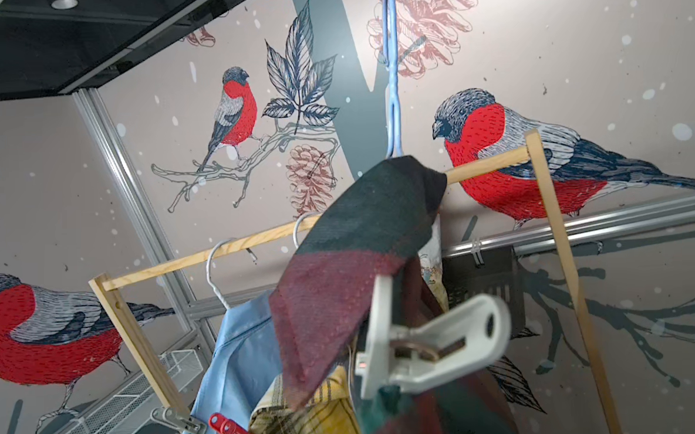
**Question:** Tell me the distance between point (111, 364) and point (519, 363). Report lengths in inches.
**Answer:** Close to 33.5 inches.

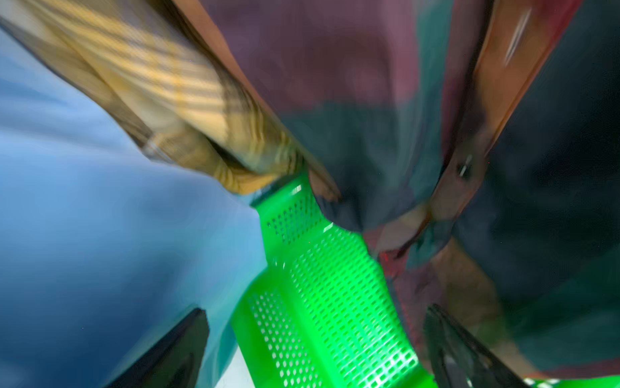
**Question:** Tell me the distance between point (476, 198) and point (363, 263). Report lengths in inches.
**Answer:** Close to 6.6 inches.

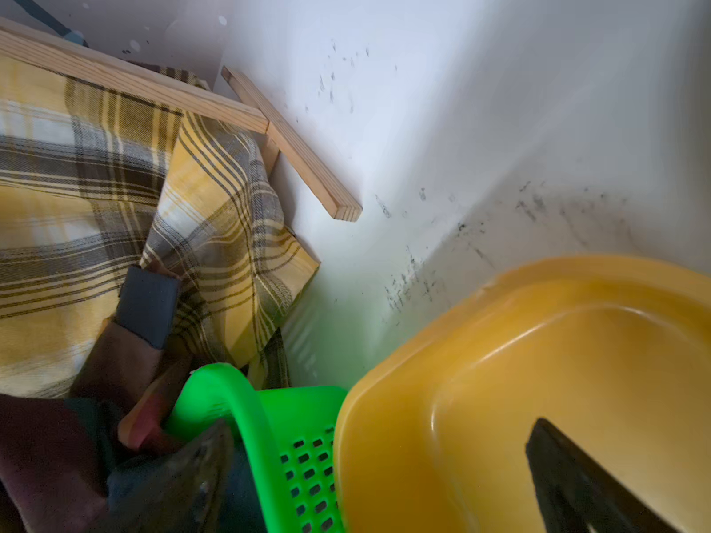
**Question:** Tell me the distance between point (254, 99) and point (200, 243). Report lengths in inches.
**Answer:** Close to 5.8 inches.

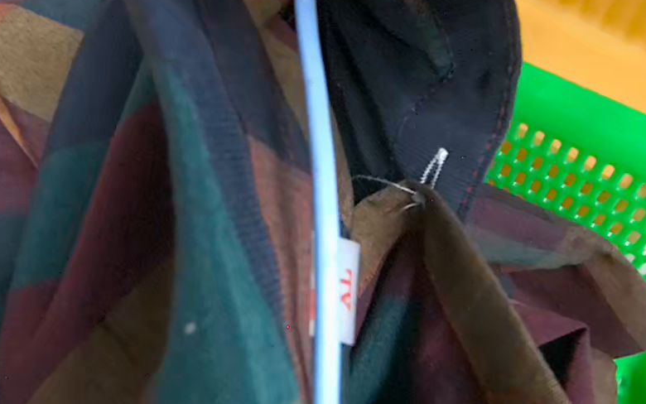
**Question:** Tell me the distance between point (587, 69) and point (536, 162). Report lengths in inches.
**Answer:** Close to 5.6 inches.

